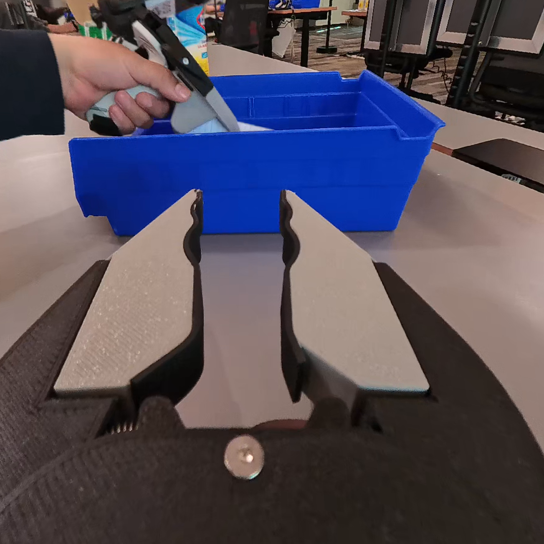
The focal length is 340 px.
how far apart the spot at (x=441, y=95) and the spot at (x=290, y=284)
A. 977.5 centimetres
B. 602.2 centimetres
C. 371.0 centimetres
C
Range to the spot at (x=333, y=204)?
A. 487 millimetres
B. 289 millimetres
B
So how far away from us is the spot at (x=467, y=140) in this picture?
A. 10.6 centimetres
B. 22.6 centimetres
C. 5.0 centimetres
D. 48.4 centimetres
D
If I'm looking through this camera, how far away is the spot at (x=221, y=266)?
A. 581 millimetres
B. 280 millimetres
B
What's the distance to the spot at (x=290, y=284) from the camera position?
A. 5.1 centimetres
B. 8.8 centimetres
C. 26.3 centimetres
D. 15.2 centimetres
B
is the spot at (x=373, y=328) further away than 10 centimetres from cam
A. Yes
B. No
B
